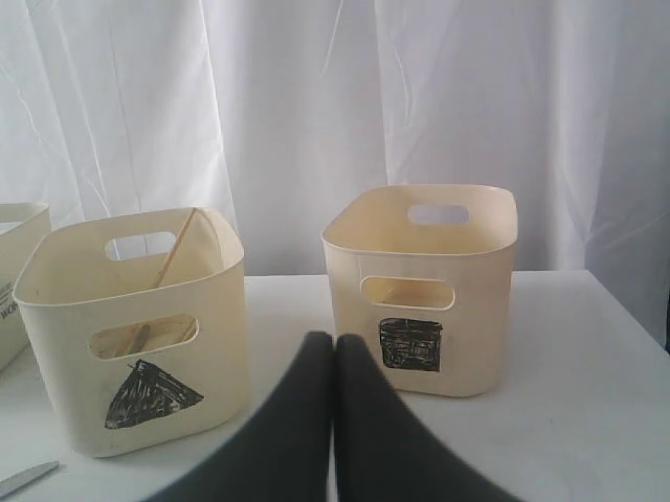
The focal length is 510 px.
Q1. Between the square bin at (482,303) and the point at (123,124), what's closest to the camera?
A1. the square bin at (482,303)

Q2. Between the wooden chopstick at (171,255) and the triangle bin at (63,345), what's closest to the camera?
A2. the triangle bin

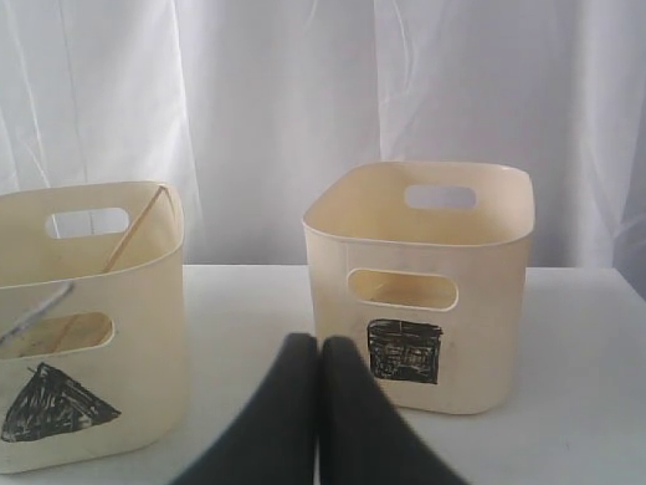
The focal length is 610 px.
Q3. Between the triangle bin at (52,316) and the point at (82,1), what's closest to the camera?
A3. the triangle bin at (52,316)

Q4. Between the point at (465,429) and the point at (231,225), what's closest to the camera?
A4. the point at (465,429)

